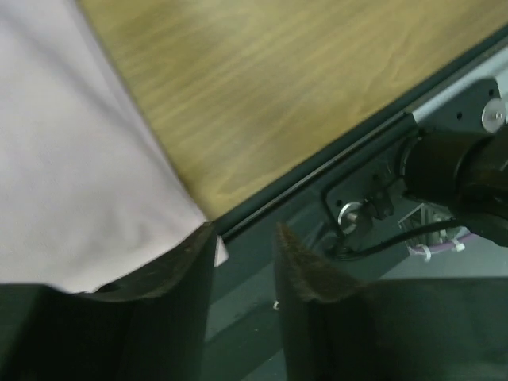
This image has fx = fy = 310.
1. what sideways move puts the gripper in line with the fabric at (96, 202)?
About 0.10 m left.
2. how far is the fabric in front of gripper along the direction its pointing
Roughly 0.05 m ahead of the tips.
